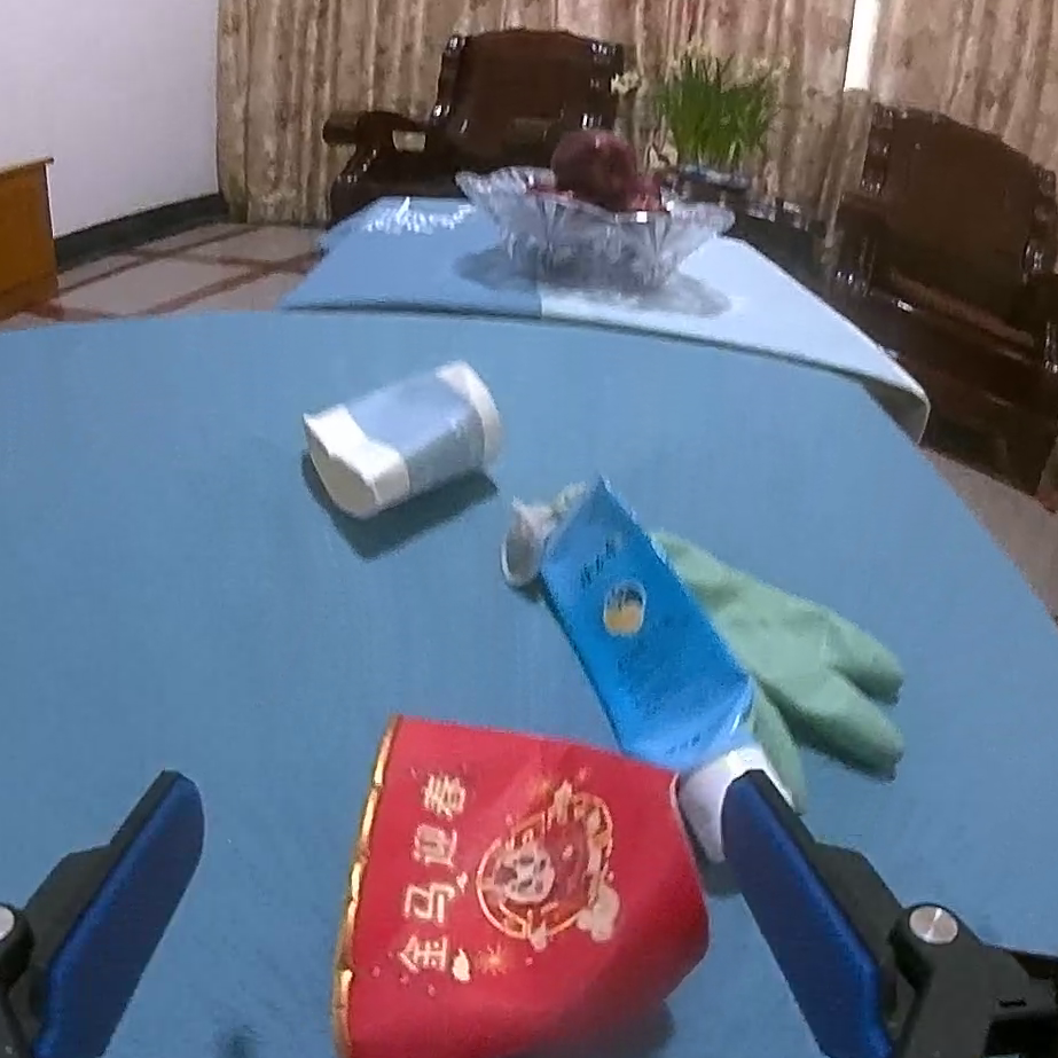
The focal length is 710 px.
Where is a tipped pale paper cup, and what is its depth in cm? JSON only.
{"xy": [402, 436], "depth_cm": 29.1}
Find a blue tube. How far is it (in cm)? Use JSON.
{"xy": [643, 636], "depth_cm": 22.1}
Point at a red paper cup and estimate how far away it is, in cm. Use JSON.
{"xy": [523, 900], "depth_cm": 12.5}
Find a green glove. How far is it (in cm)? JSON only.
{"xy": [792, 648], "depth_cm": 23.0}
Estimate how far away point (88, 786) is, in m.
0.187
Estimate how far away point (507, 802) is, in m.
0.139
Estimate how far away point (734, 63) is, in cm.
152.6
